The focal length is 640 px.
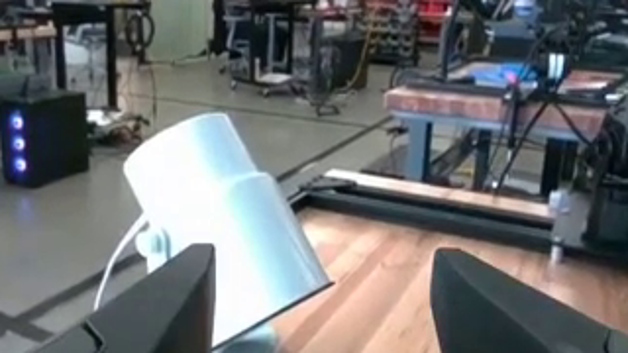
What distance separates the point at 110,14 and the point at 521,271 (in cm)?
467.2

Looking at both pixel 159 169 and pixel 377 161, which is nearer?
pixel 159 169

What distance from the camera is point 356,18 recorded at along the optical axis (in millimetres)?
6034

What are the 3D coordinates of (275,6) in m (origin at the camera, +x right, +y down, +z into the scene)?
(-0.372, -1.603, 5.968)

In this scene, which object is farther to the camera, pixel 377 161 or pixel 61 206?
pixel 377 161

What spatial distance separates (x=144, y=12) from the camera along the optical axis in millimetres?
5284

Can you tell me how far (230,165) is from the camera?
44.7 centimetres

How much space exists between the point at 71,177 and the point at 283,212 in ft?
12.452

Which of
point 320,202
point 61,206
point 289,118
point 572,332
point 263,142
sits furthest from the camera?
point 289,118

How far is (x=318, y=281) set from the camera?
1.460 ft

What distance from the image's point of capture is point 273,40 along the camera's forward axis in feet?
19.771

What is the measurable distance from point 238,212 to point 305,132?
4.185 metres

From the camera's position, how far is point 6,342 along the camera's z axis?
7.149 ft

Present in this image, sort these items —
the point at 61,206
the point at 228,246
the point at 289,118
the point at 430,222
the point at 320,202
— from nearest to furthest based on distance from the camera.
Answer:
1. the point at 228,246
2. the point at 430,222
3. the point at 320,202
4. the point at 61,206
5. the point at 289,118

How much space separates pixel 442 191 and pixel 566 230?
0.635 ft

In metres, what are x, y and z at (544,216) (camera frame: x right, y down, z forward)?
(0.284, 0.049, 0.804)

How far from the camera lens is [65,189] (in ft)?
12.297

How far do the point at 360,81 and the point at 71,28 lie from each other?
2659 mm

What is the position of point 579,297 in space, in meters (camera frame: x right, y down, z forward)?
(0.257, 0.117, 0.633)

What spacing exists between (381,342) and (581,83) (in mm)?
1682

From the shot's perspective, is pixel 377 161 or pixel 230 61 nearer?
pixel 377 161

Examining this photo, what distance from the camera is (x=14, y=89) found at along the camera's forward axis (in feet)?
12.700

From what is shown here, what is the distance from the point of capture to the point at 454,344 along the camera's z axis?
0.098 m
